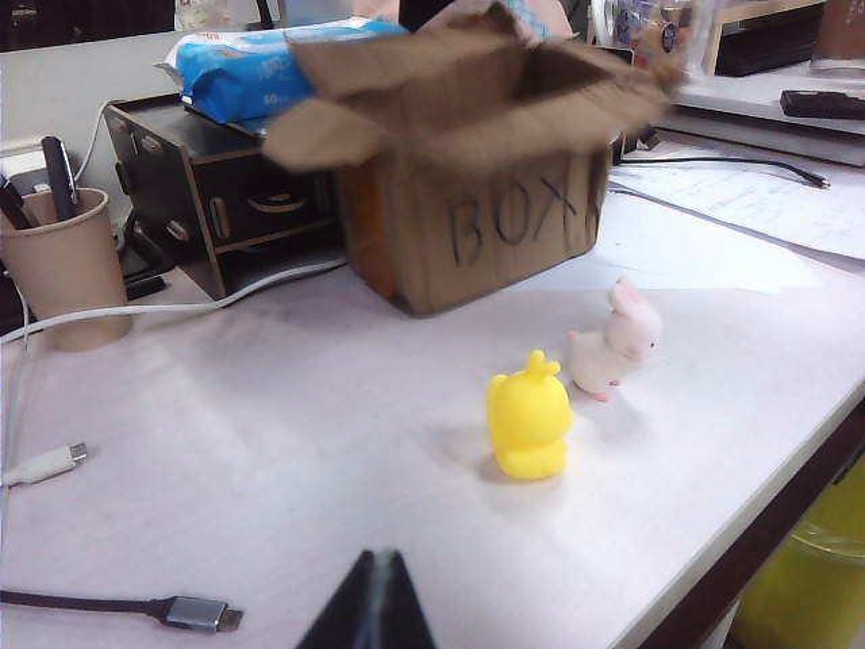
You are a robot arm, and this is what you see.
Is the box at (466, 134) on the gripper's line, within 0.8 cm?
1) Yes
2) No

2) No

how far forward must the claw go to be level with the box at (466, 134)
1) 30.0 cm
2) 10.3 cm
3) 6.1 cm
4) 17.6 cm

1) 30.0 cm

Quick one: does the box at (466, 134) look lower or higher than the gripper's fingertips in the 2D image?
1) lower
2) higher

2) higher

